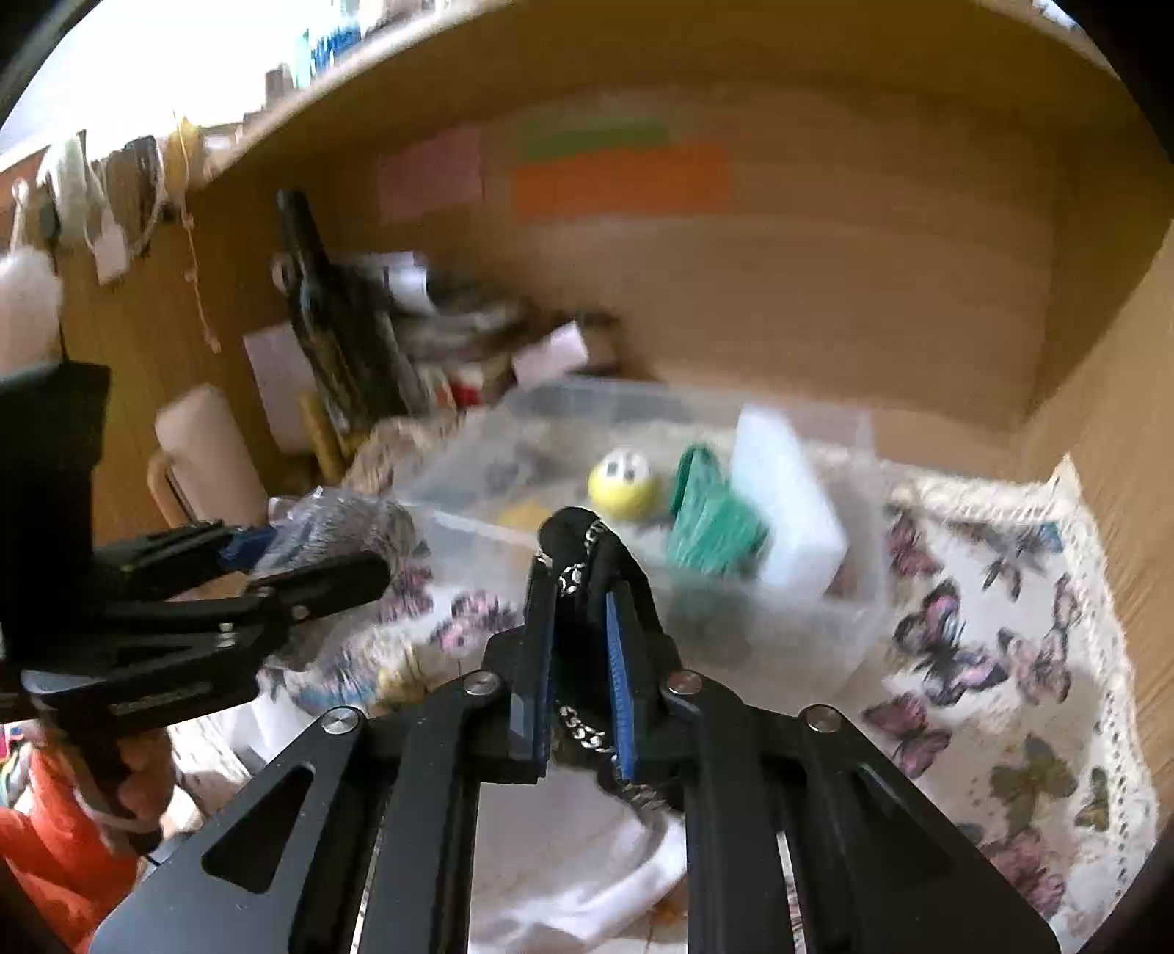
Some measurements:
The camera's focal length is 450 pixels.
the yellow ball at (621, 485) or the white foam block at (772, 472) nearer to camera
the white foam block
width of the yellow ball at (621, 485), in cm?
~4.6 cm
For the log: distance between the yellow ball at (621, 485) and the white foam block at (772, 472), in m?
~0.105 m
